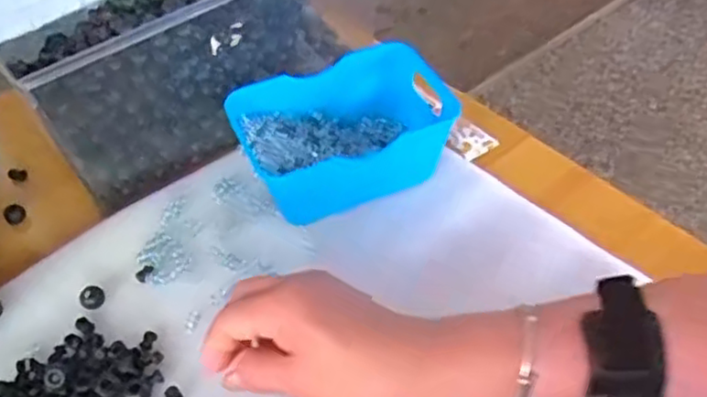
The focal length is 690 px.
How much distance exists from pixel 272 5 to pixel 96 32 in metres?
0.158

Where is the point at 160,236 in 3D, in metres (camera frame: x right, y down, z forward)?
(-0.139, 0.027, 0.495)

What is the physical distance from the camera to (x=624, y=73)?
55.87 inches

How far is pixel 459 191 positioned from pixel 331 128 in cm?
11.1

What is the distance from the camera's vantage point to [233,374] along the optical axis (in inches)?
14.91

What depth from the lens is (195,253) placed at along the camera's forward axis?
486 millimetres

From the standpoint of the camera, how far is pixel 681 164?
4.002 feet

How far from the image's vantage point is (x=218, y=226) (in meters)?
0.500

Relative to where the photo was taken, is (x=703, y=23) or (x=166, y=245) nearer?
(x=166, y=245)

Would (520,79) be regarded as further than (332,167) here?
Yes

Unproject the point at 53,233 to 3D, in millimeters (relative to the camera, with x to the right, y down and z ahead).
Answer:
(-257, 30, 588)

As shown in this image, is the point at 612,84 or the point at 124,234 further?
the point at 612,84

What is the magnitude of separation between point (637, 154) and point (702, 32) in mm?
454

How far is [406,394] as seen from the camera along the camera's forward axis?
336 mm

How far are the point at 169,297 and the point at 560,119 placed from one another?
1.043 metres

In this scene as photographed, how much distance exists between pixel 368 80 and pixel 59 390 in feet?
1.004

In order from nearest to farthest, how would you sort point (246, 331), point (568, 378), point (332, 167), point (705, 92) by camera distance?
point (568, 378), point (246, 331), point (332, 167), point (705, 92)

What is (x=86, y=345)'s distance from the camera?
0.437 meters

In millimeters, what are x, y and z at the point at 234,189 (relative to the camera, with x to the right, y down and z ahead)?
(-90, -7, 522)

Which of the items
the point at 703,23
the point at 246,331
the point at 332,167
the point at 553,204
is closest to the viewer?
the point at 246,331

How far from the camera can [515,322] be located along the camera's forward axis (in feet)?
1.113

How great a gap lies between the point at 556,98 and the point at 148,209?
1.041m

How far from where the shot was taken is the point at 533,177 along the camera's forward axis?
538 mm
